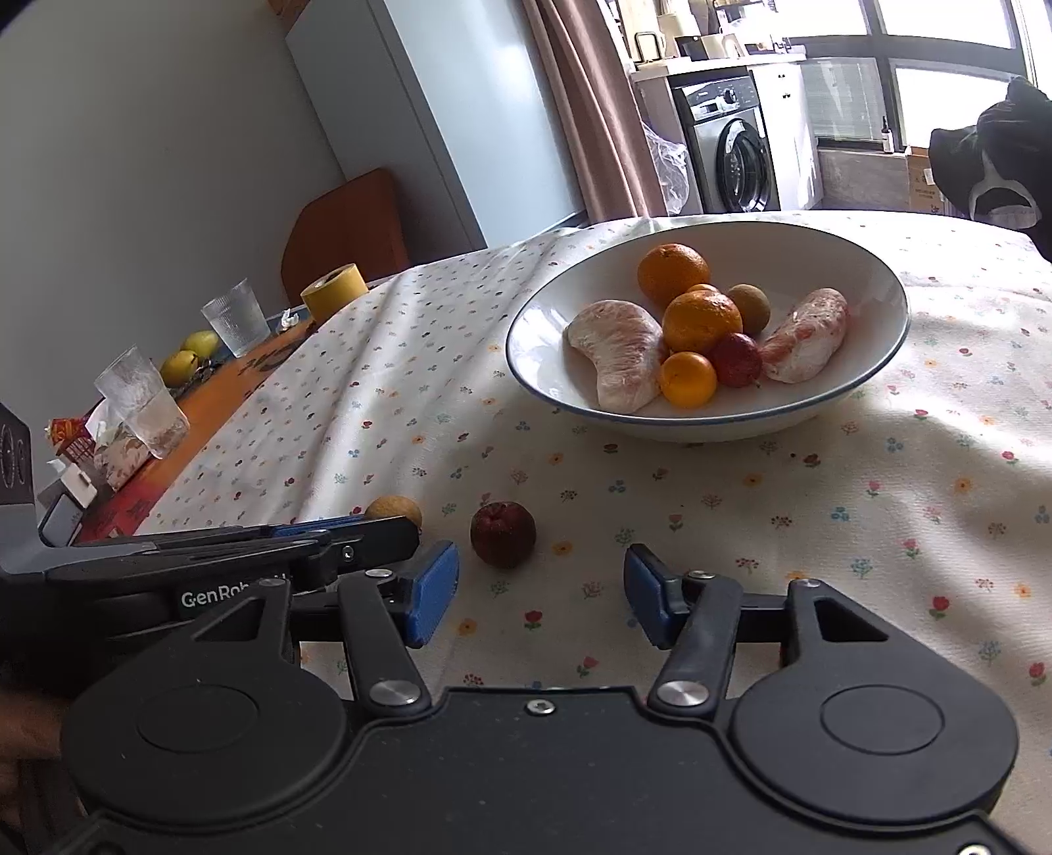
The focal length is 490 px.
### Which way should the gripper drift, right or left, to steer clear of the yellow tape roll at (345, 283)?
right

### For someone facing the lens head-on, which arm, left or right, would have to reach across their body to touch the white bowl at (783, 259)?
right

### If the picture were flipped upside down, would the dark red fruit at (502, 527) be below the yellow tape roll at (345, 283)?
no

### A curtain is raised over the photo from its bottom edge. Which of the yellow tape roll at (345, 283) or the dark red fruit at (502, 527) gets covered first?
the dark red fruit

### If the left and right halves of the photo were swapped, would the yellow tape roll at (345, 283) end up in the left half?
no

